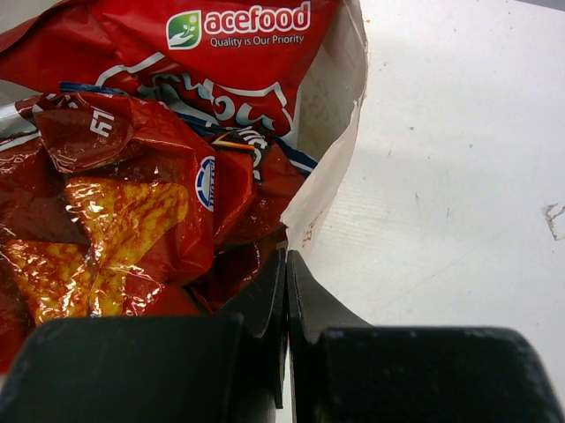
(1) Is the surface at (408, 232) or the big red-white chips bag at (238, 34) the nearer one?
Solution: The closer one is the big red-white chips bag at (238, 34).
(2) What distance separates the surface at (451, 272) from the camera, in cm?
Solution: Maybe 41.1cm.
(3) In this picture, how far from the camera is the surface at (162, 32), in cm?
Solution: Somewhere near 14.4cm.
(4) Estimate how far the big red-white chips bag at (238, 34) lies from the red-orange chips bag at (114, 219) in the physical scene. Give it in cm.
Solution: Estimated: 9.4cm.
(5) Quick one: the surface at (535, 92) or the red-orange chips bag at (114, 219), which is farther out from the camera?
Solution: The surface at (535, 92) is further.
